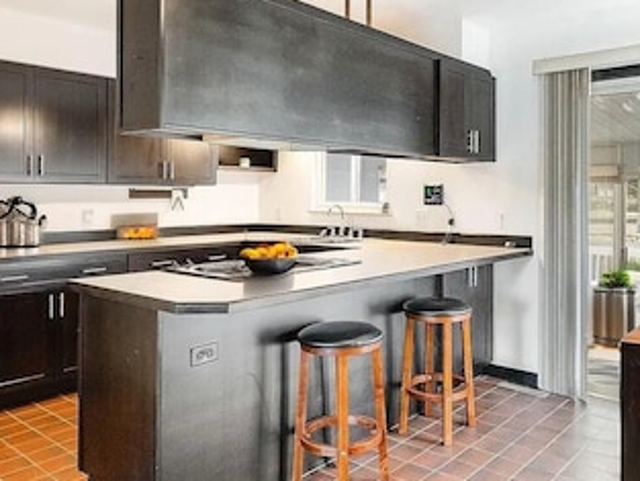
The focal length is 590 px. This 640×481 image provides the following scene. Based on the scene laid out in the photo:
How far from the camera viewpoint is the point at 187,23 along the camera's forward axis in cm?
240

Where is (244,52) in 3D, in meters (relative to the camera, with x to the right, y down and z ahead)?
(-0.32, -0.83, 2.61)

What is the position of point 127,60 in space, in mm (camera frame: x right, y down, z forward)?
(-767, -742, 2496)

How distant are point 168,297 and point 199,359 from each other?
33 cm

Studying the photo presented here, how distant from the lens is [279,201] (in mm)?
5985

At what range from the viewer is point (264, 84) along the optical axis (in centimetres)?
270

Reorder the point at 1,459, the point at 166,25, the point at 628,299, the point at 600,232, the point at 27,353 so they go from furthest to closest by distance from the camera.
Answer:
the point at 600,232
the point at 628,299
the point at 27,353
the point at 1,459
the point at 166,25

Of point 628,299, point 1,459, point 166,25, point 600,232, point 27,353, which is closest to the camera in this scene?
point 166,25

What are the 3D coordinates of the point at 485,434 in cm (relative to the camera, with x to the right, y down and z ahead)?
(94, 108, 328)

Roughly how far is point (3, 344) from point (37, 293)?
34cm

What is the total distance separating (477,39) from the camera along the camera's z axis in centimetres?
400

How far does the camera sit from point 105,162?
4.61 m

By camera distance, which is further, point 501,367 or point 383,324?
point 501,367

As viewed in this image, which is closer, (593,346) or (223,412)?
(223,412)

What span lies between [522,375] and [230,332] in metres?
2.40

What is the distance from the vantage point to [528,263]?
3.97 meters

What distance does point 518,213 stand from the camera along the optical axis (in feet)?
13.2

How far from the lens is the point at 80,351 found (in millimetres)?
2693

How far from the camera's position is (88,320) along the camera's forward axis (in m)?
2.66

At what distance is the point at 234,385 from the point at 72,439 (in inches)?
56.2

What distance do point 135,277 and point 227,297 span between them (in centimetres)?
74

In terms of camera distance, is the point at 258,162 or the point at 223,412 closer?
the point at 223,412

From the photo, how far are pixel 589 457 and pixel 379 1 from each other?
2.89 meters
